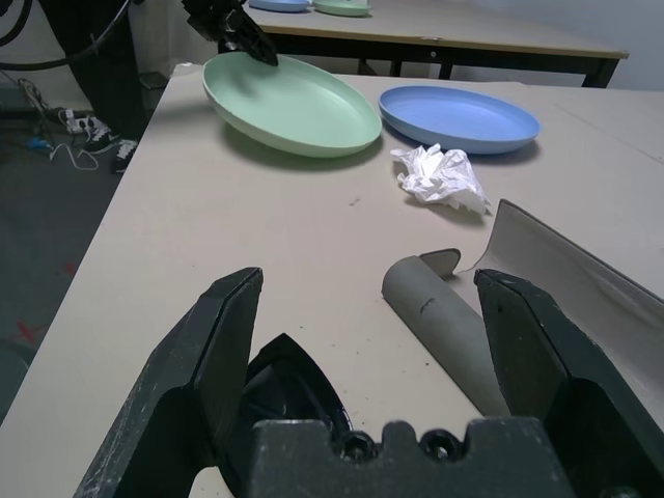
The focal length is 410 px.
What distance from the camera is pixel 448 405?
0.20 metres

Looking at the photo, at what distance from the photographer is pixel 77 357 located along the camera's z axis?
0.641ft

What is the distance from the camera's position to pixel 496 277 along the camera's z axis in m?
0.11

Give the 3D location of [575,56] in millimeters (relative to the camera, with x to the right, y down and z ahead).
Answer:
(736, -561, 1243)

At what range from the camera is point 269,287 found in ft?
0.82

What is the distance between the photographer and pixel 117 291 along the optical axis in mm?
233

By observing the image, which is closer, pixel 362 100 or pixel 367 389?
pixel 367 389

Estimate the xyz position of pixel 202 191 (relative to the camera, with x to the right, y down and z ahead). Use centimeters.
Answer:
(-10.2, -4.2, 33.3)

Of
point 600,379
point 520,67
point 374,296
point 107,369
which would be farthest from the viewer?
point 520,67

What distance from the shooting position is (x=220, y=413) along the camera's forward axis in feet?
0.29

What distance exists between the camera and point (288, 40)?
3.702 ft

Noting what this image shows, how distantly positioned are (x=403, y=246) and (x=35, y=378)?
228 mm

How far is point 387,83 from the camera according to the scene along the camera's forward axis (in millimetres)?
667

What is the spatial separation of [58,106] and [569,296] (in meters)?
2.56

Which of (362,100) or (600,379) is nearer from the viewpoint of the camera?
(600,379)

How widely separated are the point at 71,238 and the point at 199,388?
1620mm

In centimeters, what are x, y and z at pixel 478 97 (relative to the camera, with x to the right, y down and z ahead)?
(20.6, -20.2, 57.1)

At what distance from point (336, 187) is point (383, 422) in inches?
8.71

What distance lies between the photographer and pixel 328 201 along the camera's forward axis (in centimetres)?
34.3

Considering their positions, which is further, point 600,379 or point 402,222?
point 402,222

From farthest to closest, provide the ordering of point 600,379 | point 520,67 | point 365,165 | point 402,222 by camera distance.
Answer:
point 520,67, point 365,165, point 402,222, point 600,379

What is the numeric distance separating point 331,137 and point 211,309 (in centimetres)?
38.1

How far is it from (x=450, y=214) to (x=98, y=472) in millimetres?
323
